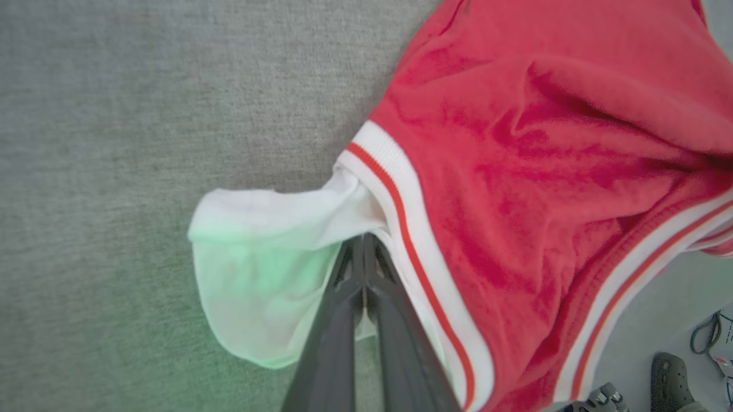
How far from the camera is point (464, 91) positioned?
10.4cm

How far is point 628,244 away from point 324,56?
6.75 inches

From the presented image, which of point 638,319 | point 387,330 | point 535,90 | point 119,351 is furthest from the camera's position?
point 638,319

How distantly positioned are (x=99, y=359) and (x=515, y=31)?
0.650 ft

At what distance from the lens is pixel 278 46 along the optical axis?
0.323ft

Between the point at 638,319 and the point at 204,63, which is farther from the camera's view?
the point at 638,319

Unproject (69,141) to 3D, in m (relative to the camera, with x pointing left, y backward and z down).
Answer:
(0.091, -0.082, -0.017)

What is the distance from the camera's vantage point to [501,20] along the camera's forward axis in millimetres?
119

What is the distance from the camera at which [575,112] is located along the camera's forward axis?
127 millimetres

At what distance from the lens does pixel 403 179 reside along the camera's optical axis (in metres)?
0.09

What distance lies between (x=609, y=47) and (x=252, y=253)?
0.19m

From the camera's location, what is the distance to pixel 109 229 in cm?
8.5

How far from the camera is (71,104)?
3.25 inches

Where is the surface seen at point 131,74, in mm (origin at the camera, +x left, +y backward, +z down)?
(75, -87, -39)

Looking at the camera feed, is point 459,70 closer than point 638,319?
Yes

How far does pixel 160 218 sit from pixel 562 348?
17.7cm

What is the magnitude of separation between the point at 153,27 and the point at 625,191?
211mm

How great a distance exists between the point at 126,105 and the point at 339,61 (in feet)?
0.23

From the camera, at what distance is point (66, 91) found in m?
0.08

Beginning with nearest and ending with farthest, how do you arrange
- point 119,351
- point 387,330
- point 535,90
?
point 387,330
point 119,351
point 535,90

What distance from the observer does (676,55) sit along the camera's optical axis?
14.9 centimetres

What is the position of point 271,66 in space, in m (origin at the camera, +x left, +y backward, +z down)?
(0.033, -0.098, -0.046)

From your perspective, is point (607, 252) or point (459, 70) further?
point (607, 252)
